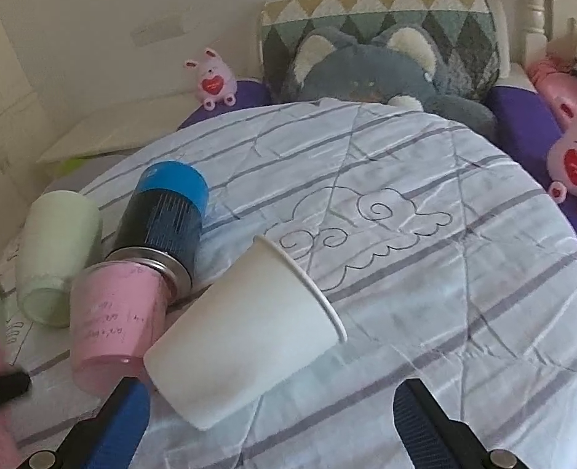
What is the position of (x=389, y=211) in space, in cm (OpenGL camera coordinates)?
(7.9, 1.9, -29.1)

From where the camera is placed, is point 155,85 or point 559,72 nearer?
point 559,72

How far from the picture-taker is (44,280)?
23.8 centimetres

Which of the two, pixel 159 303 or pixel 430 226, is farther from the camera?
pixel 430 226

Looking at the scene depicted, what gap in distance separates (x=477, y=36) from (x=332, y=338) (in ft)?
3.21

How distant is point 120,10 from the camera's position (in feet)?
4.12

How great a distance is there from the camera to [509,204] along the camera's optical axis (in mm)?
272

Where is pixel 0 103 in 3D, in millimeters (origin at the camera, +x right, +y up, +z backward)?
(-1461, 745, -1464)

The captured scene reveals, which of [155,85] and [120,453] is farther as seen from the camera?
[155,85]

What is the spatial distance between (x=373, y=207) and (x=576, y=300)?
171 millimetres

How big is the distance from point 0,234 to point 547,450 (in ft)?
7.06

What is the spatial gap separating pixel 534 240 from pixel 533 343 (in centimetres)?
9.0

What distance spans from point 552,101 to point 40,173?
2.26 m

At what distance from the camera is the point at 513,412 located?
0.15 meters

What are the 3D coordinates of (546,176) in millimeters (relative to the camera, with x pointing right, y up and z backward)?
(410, 105, -501)

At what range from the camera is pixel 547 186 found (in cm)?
48.9

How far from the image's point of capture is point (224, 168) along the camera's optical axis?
393 mm

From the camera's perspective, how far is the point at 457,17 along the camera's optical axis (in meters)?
0.82

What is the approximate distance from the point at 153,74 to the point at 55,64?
2.013 feet

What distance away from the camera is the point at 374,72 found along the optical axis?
83.4 cm

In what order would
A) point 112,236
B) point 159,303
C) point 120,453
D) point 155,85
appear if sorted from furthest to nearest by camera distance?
point 155,85
point 112,236
point 159,303
point 120,453

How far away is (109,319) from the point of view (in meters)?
0.19

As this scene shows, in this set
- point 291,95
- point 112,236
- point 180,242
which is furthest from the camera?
point 291,95
